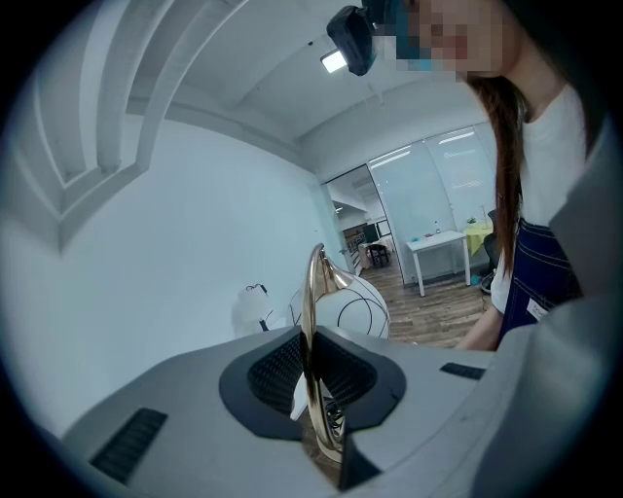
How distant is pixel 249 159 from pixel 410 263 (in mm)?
2868

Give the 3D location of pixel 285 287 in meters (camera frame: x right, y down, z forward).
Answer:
(-0.236, 0.347, 1.300)

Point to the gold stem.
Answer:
[311,293]

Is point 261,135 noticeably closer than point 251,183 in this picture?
No

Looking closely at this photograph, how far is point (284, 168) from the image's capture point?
70.43 inches

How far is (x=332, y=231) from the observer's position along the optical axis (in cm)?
258.8

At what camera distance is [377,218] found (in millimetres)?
3462

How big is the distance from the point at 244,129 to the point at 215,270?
179.9 cm

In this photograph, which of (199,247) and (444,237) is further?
(444,237)

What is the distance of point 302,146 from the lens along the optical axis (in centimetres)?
266.7

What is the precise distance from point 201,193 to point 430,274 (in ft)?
10.774

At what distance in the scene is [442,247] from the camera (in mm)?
2002

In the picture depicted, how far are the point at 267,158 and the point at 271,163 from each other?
0.275 ft

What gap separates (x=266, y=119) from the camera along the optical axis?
6.156 ft

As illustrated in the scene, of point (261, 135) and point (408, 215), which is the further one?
point (408, 215)

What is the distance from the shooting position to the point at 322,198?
262.4 cm

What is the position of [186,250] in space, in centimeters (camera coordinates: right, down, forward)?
(-71.3, 0.5, 68.6)

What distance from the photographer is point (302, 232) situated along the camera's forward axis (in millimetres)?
1754
